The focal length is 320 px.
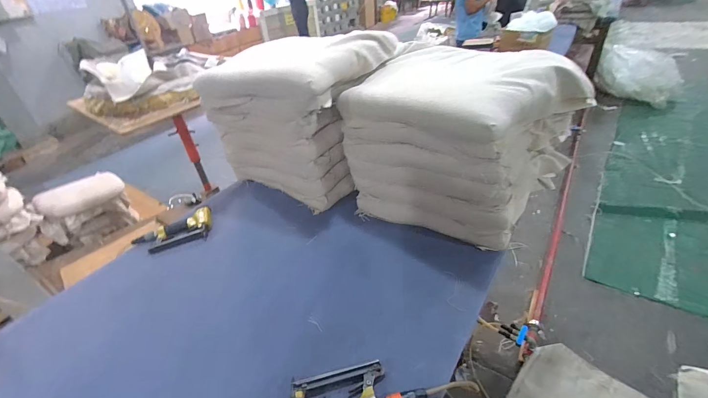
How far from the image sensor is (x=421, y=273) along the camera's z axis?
0.820m

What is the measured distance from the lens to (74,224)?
187.5 cm

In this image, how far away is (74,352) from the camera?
0.754 m

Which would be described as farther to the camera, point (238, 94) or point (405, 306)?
point (238, 94)

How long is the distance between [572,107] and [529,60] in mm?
188

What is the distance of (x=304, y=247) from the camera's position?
3.116ft

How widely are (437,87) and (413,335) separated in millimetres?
578

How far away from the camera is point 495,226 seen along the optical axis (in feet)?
2.708

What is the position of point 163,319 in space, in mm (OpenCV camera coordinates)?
(-485, 307, 814)

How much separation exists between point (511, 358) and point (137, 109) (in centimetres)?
179.6

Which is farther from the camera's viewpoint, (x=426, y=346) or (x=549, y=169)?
(x=549, y=169)

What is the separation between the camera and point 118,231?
83.21 inches

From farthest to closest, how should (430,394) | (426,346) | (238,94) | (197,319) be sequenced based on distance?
(238,94)
(197,319)
(426,346)
(430,394)

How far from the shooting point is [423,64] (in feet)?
2.959

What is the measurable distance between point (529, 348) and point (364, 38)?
4.381 feet

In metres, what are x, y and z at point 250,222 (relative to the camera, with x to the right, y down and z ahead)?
(-0.346, 0.080, 1.082)

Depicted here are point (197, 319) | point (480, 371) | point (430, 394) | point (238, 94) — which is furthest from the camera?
point (480, 371)

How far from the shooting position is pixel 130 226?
2.168 metres

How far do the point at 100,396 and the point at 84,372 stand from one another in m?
0.083

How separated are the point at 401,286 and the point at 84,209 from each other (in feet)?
6.788

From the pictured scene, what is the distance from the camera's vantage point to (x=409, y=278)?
0.812 m

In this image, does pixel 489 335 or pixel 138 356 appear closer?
pixel 138 356

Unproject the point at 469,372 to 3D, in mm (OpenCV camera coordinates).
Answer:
(482, 724, 1349)
